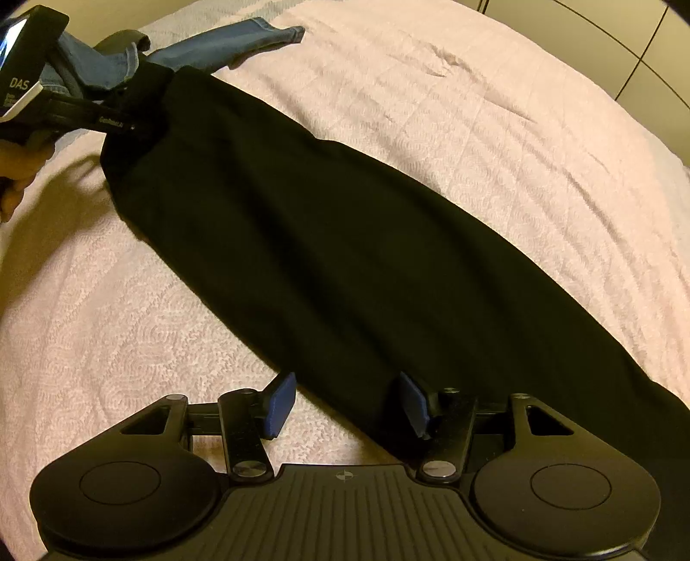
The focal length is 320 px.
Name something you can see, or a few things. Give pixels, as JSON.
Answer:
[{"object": "jeans", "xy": [224, 43]}, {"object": "bedspread", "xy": [475, 130]}, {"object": "black garment", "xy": [328, 259]}]

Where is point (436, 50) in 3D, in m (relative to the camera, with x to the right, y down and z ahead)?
(0.146, -0.372, 0.350)

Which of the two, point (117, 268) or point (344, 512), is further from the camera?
point (117, 268)

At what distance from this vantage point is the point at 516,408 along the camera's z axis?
80mm

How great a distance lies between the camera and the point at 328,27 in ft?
1.18

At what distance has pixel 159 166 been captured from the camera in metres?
0.22

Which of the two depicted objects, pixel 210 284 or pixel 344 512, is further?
pixel 210 284

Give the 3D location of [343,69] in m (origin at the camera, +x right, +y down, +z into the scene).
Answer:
(0.007, -0.276, 0.309)

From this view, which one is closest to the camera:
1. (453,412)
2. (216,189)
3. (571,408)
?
(453,412)

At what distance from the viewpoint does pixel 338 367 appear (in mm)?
172

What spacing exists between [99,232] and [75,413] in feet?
0.46

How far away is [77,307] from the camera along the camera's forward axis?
0.566 ft

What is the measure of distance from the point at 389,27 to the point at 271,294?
19.38 inches

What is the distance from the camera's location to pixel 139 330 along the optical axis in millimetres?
172

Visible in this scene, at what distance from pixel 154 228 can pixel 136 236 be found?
1.7 centimetres

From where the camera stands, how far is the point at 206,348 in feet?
0.57

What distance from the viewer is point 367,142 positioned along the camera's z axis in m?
0.26

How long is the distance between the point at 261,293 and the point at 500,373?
15.0 centimetres
